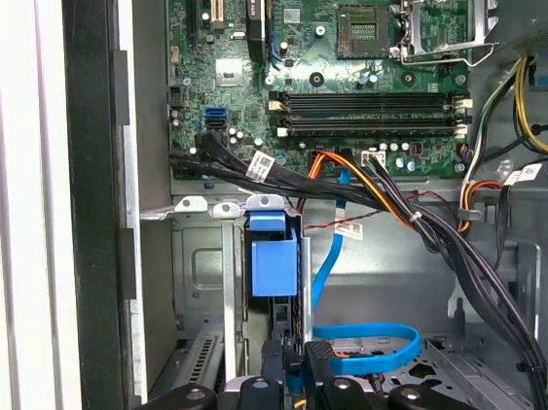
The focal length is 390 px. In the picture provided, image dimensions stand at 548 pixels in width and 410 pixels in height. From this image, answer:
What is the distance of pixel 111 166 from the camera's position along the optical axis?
161 millimetres

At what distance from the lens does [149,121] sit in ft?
0.859

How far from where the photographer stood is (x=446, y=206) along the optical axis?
330 mm

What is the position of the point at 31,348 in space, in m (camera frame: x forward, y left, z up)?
(0.342, 0.219, -0.130)

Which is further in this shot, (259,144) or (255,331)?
(259,144)

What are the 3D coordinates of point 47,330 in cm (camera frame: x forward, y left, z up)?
(34.1, 20.4, -11.4)

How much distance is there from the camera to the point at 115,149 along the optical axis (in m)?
0.163

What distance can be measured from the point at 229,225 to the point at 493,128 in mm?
265

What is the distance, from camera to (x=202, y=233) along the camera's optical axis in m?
0.333

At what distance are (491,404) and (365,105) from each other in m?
0.226

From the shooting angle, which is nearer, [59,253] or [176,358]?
[176,358]

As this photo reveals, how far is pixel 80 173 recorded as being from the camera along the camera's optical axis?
0.161 m

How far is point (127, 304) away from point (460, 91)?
11.56 inches

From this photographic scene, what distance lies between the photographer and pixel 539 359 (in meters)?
0.210

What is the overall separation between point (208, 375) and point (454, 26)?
32.8 cm

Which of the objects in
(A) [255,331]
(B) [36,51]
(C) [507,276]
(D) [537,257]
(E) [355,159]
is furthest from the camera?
(B) [36,51]

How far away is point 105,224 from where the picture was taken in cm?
16.2
